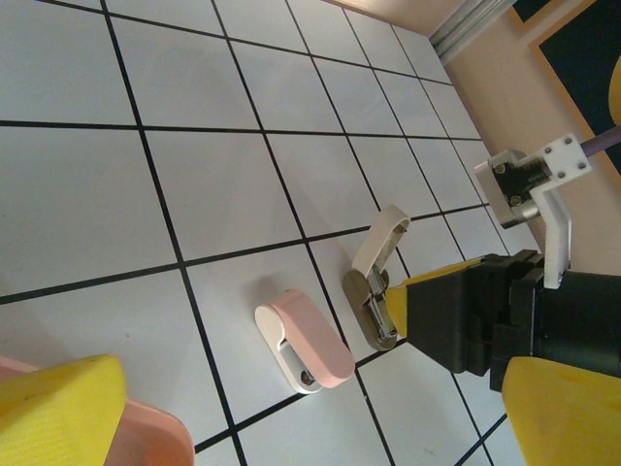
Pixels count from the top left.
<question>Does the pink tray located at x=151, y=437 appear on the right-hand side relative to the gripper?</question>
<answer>no</answer>
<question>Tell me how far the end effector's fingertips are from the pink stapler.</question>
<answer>approximately 13 cm</answer>
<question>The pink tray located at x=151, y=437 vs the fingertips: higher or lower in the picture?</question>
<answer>lower</answer>
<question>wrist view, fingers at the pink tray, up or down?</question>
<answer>down</answer>
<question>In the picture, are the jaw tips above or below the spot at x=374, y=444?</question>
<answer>above</answer>
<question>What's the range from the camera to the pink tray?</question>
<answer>approximately 18 cm</answer>
